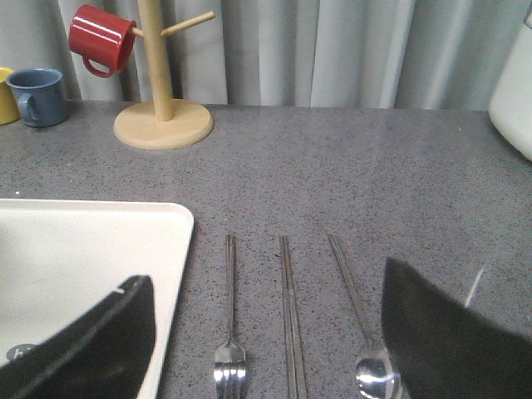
If a vertical line is drawn on the image halfway between the silver fork at (229, 355) and the spoon at (377, 377), is the spoon at (377, 377) to its right or left?
right
Looking from the camera, where would a wedge on the silver fork at (229, 355) stop it from drifting sideways into the spoon at (377, 377), right or left?
right
